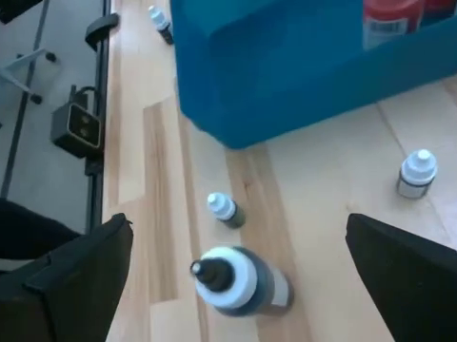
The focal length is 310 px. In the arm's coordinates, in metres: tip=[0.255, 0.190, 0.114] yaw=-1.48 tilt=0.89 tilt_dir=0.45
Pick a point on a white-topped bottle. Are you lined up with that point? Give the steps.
White-topped bottle: pixel (418, 167)
Going straight down, the gripper lands at: (301, 276)
Offset right in the picture ≈ 0.079 m
Offset up in the picture ≈ 0.050 m
Picture right, in the arm's axes = (cos(yaw), sin(yaw)) = (cos(-1.48), sin(-1.48)) = (0.091, -0.996)
Picture up, in the arm's axes = (-sin(yaw), cos(yaw)) = (0.996, 0.091)
Move = offset right × picture right + offset up × picture up = 0.079 × (0.091, -0.996) + 0.050 × (0.996, 0.091) = (0.057, -0.074) m
New position = tip + move = (0.255, 0.190) + (0.057, -0.074) = (0.312, 0.116) m
Length of the move = √(0.057² + (-0.074)²) = 0.093 m
Lined up (within 0.02 m)? 0.093 ≥ 0.02, so no
